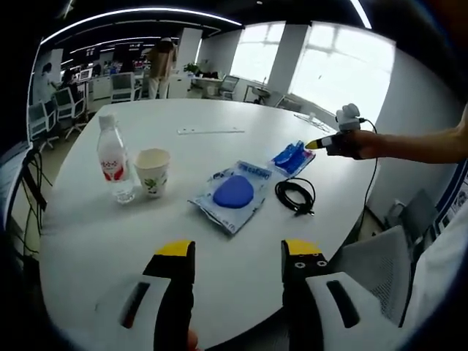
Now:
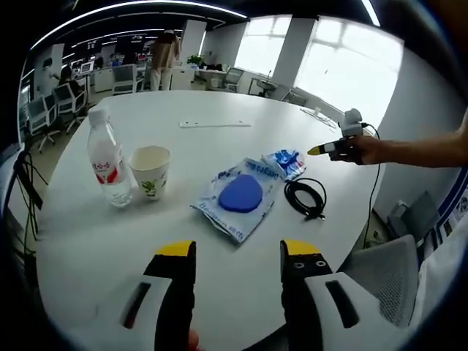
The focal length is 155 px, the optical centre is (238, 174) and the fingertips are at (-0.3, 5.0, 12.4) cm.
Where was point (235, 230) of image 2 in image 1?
[228, 223]
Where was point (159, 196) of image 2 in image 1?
[160, 193]
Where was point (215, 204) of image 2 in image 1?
[210, 200]
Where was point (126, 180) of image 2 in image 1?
[130, 179]
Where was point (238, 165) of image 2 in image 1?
[231, 167]
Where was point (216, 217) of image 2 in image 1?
[211, 211]
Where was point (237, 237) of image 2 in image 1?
[230, 228]
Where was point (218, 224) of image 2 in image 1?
[213, 217]
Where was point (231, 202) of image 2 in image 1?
[225, 199]
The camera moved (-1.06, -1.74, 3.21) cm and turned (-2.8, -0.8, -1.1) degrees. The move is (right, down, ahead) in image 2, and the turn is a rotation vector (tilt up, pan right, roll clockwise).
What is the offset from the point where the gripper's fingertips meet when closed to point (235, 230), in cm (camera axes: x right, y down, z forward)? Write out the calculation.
Match in image 1: (228, 223)
Lens distortion: too large to triangulate
Depth by eye ~ 23.7 cm
Right of the camera ~ -0.5 cm
Down from the camera ~ 9.1 cm
From the fingertips = (right, down, depth) - fingertips = (-0.5, 9.1, 23.7) - (-0.3, 5.0, 12.4) = (-0.2, 4.1, 11.3) cm
Would closing now pinch that exact spot? no
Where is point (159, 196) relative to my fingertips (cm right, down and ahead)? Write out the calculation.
Match in image 1: (160, 193)
Lens distortion: small
With the camera's turn undone = (160, 193) rotated by (2.8, 0.8, 1.1) degrees = (163, 184)
Disparity in y = 184 - 196 = -12 px
Pixels from centre = 184 - 174 = 10 px
Depth = (focal length * move down - pixels from centre * move ahead) / disparity = (155 * (-1.74) - 10 * 3.21) / (-12) = (-269.7 - 32.1) / (-12) = -301.8 / (-12) = 25.2 cm
Right of the camera ~ -14.2 cm
Down from the camera ~ 3.9 cm
From the fingertips = (right, down, depth) - fingertips = (-14.2, 3.9, 25.2) - (-0.3, 5.0, 12.4) = (-13.9, -1.1, 12.8) cm
Would closing now pinch that exact spot? no
